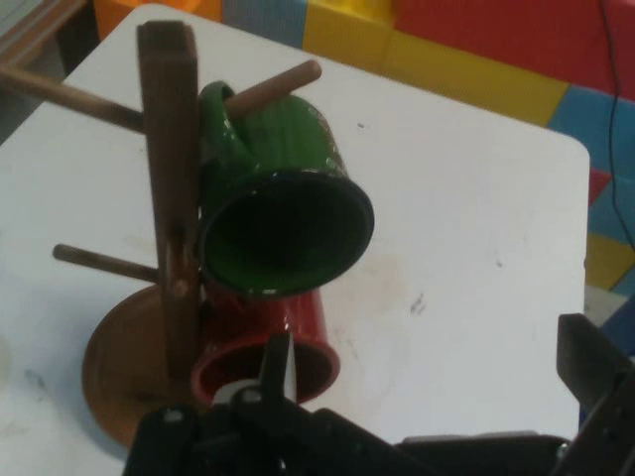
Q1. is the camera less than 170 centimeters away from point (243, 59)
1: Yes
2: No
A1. 1

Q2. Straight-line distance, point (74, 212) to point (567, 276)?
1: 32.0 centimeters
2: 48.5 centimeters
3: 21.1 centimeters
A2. 2

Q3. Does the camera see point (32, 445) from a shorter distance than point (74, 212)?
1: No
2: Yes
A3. 2

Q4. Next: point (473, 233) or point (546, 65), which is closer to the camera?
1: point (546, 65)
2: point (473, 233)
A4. 2

